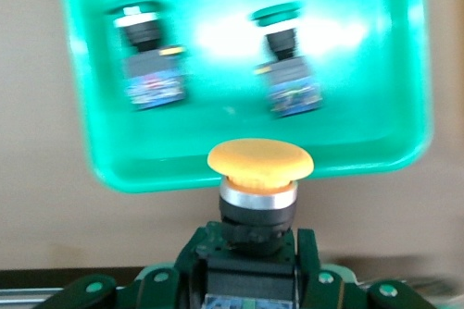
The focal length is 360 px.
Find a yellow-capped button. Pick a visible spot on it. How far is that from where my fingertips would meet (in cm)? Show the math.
Where the fingertips would meet: pixel (256, 250), depth ≈ 16.4 cm
Yellow-capped button: pixel (262, 166), depth ≈ 13.6 cm
Ahead = object depth - fingertip depth = 13.6 - 16.4 = -2.8 cm
Right of the fingertips ≈ 0.4 cm
Down from the fingertips ≈ -4.2 cm
Distance = √(ahead² + right² + down²) = √((-2.8)² + 0.4² + (-4.2)²) = 5.1 cm
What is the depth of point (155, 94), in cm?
26.0
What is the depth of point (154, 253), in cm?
30.4
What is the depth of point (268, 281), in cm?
12.9
